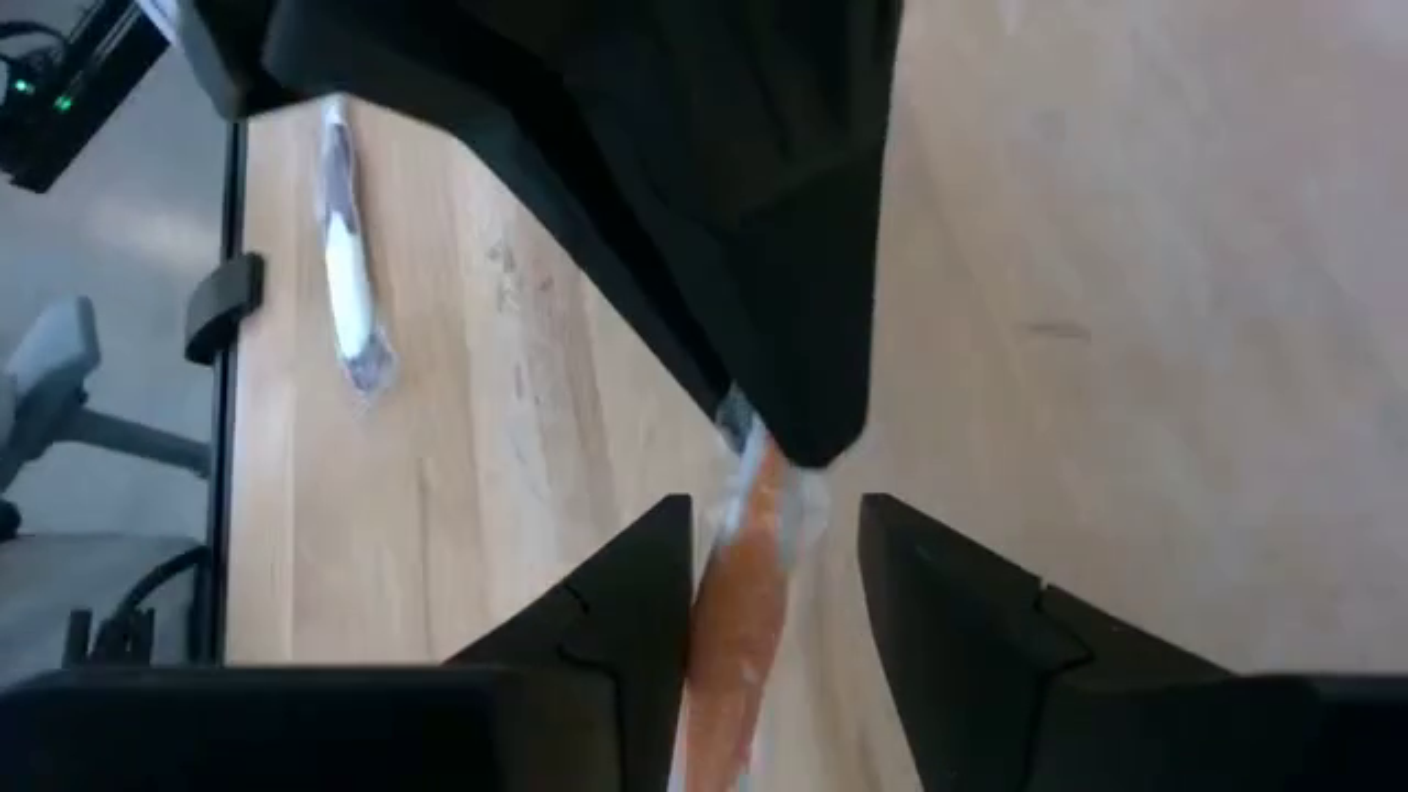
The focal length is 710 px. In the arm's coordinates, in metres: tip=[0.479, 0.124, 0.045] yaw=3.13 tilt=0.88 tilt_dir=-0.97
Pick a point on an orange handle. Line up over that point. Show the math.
Orange handle: pixel (738, 606)
Going straight down, the gripper lands at: (776, 519)
Error right in the image: about 0.001 m
Error up in the image: about -0.013 m
Image right, in the arm's axes = (cos(yaw), sin(yaw)) = (cos(3.13), sin(3.13)) = (-1.000, 0.012)
Image up, in the arm's axes = (-sin(yaw), cos(yaw)) = (-0.012, -1.000)
Move = error right * image right + error up * image up = 0.001 * (-1.000, 0.012) + (-0.013) * (-0.012, -1.000) = (-0.001, 0.013) m
Goal = tip + move = (0.479, 0.124) + (-0.001, 0.013) = (0.478, 0.137) m
Length of the move = sqrt((-0.001)^2 + 0.013^2) = 0.013 m
Already lined up (within 0.02 m)? 0.013 < 0.02, so yes
